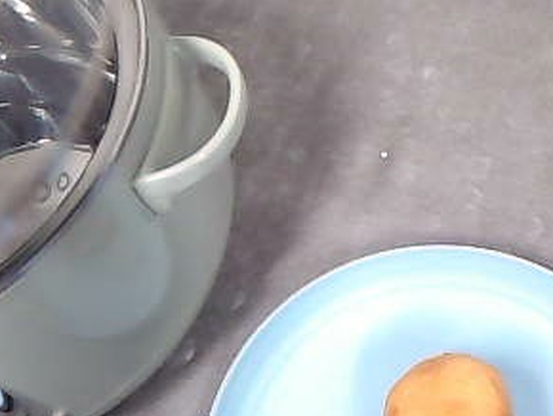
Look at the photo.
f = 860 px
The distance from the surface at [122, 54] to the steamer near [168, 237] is 76 mm.
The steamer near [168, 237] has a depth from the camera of 363 mm.
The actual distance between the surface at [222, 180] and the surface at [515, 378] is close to 162 mm.
